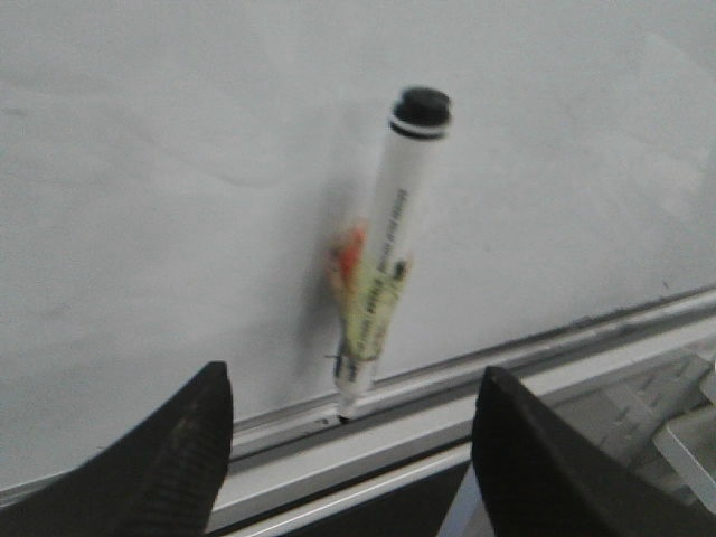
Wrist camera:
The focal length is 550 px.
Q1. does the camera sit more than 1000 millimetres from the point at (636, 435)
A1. no

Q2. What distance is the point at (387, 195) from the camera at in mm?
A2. Seen from the camera, the point at (387, 195) lies at a depth of 153 millimetres.

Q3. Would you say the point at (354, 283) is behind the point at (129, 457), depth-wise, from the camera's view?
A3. yes

